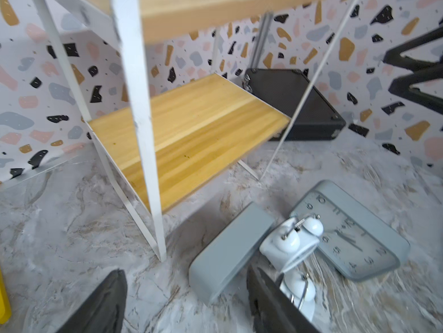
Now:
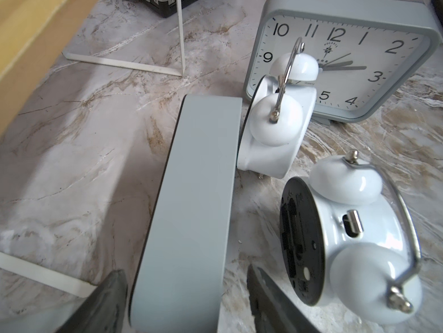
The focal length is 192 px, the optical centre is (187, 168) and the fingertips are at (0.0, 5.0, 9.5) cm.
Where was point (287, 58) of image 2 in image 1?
[308, 217]
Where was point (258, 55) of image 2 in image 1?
[304, 202]
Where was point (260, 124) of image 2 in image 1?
[277, 236]
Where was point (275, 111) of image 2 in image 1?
[285, 235]
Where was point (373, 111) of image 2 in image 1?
[364, 280]
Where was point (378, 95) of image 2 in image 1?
[368, 272]
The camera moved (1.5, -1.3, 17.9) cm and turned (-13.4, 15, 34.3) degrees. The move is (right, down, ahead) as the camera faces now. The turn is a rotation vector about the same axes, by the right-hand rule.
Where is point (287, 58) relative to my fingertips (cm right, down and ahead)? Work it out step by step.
In image 1: (308, 217)
Lens distortion: small, but non-square pixels can throw off triangulation
Estimated depth ≈ 15.0 cm
Right of the camera ≈ 7.9 cm
Down from the camera ≈ -8.1 cm
Offset = (right, down, depth) - fingertips = (7.9, -8.1, 15.0) - (0.0, 5.0, 9.5) = (7.9, -13.1, 5.5) cm
Between the fingers? no
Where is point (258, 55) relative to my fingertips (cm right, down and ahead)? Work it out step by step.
In image 1: (304, 202)
Lens distortion: small, but non-square pixels can throw off triangulation
Estimated depth ≈ 21.1 cm
Right of the camera ≈ 7.8 cm
Down from the camera ≈ -11.7 cm
Offset = (right, down, depth) - fingertips = (7.8, -11.7, 21.1) - (0.0, 5.0, 9.5) = (7.8, -16.7, 11.6) cm
Between the fingers? no
